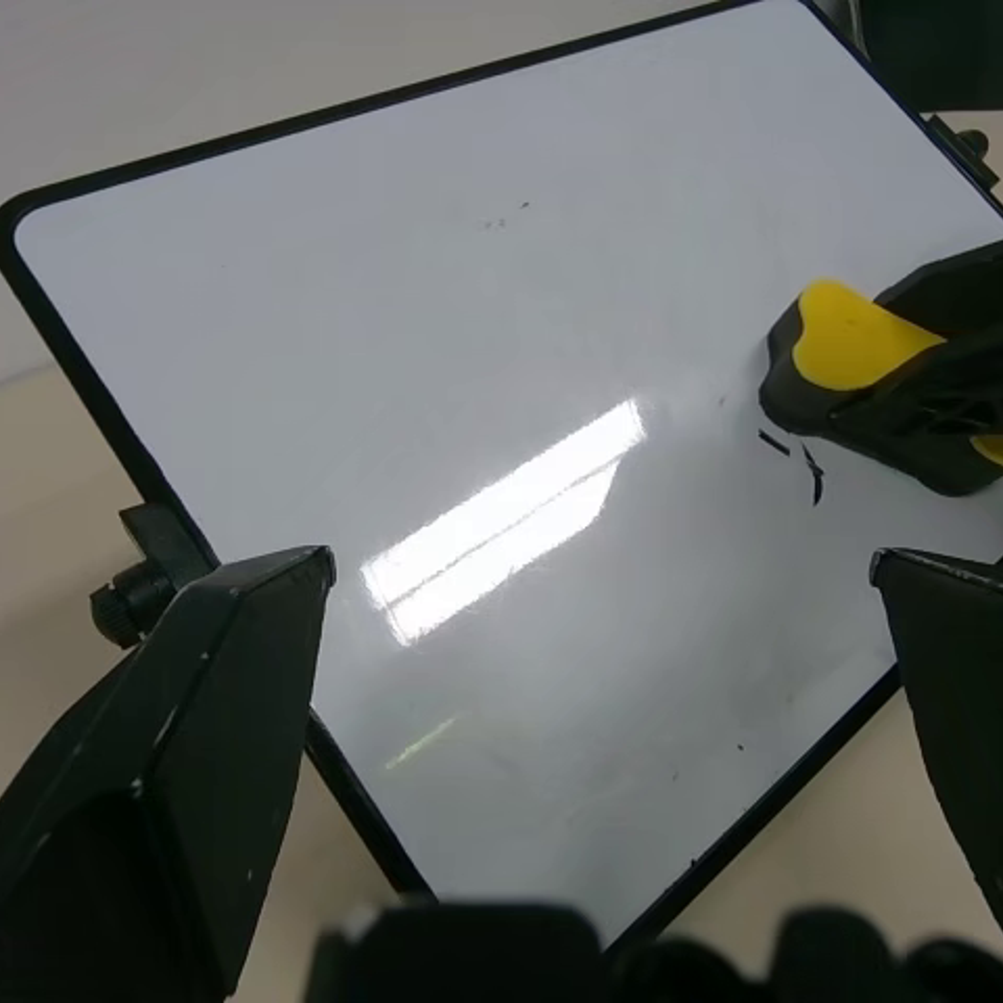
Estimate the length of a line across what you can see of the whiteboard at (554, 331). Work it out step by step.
Actual size ≈ 19.3 cm
Edges: (388, 106), (838, 717)
Size in pixels = √((838 − 388)² + (717 − 106)²) = 759 px
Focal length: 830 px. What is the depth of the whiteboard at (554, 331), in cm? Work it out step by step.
Distance from the camera = focal length × actual size / size in pixels = 830 × 19.3 / 759 = 21.1 cm
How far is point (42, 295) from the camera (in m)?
0.172
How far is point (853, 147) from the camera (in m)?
0.276
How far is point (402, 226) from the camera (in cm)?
20.7
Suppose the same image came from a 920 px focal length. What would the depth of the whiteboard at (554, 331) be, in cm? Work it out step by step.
Distance from the camera = focal length × actual size / size in pixels = 920 × 19.3 / 759 = 23.4 cm
